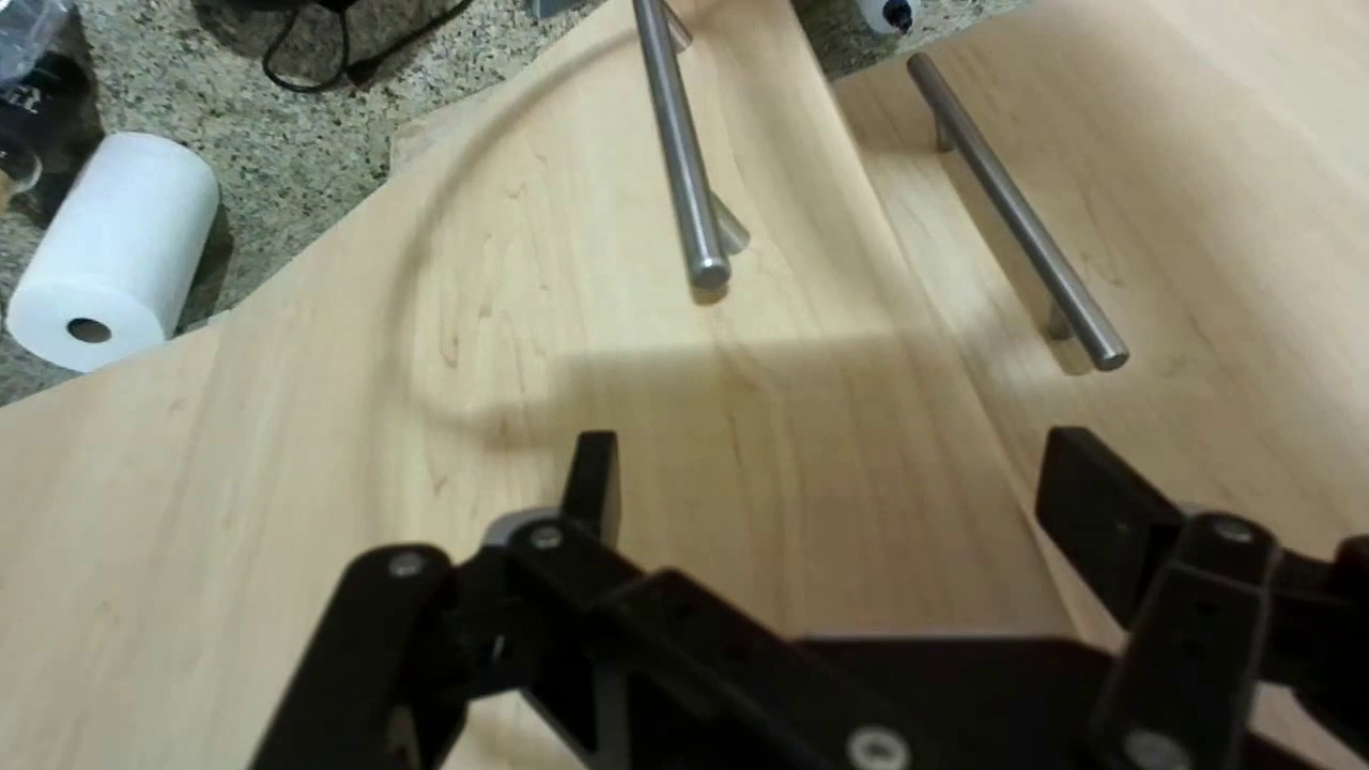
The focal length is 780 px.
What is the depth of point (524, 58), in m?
1.02
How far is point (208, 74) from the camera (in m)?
0.97
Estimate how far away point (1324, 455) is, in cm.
26.2
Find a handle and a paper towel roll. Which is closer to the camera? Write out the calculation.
Handle: at (1076, 308), depth ≈ 29.3 cm
Paper towel roll: at (97, 301), depth ≈ 86.4 cm
Compare the depths: 29.3 < 86.4
Answer: handle
